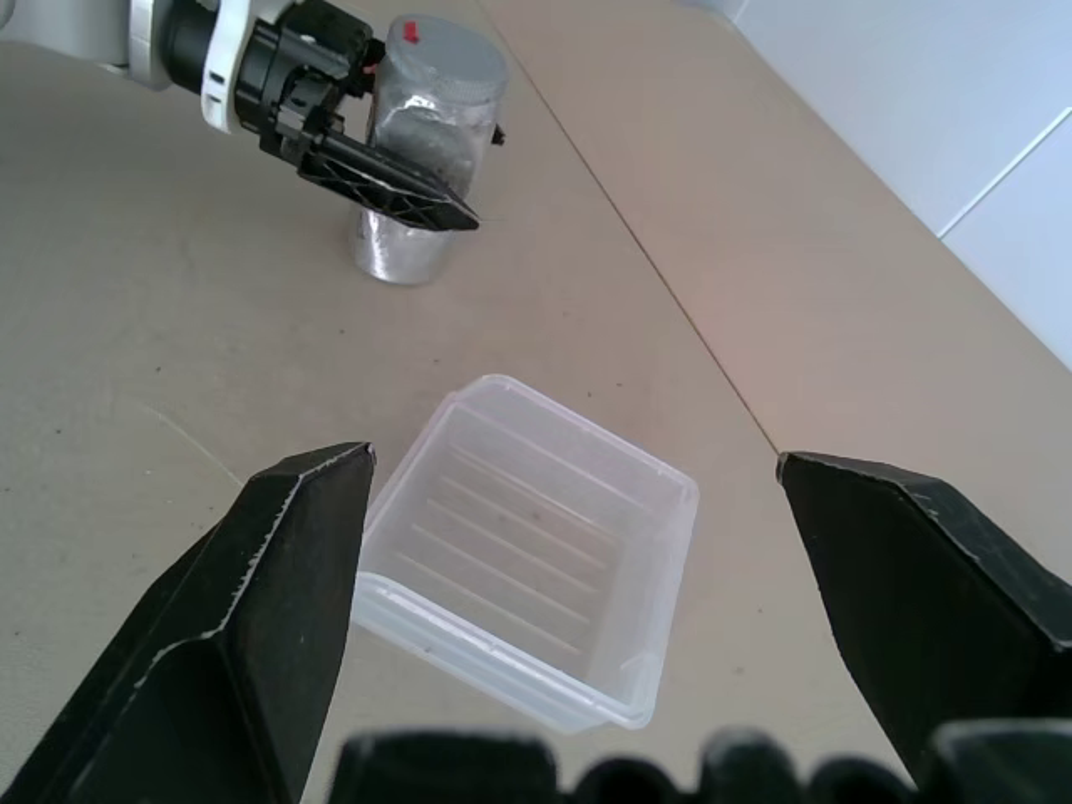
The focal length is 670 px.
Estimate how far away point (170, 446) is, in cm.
24.8
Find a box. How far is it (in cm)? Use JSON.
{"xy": [531, 545], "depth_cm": 28.0}
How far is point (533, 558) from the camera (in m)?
0.275
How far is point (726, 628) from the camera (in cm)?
28.7
